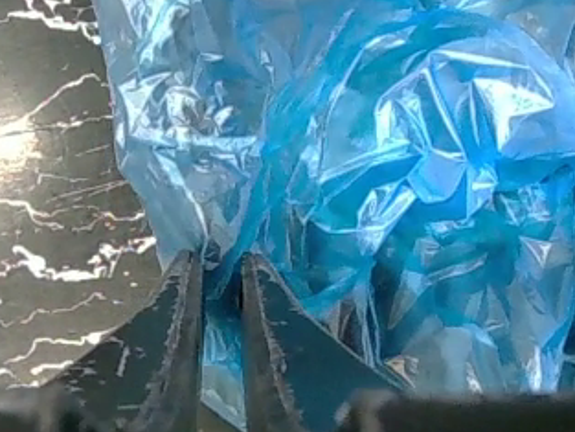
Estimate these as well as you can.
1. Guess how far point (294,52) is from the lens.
Somewhere near 0.141 metres.
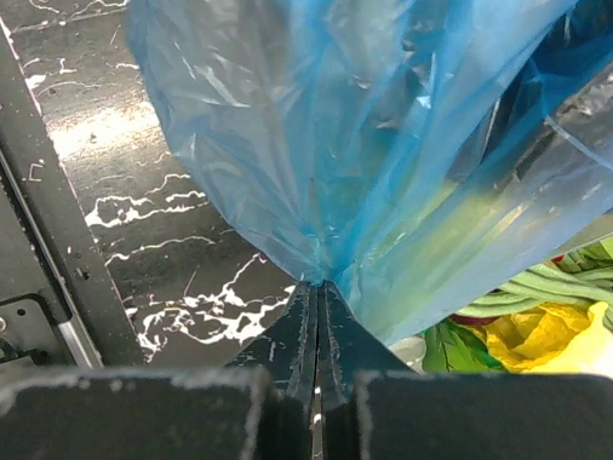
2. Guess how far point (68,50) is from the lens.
Somewhere near 0.336 metres.
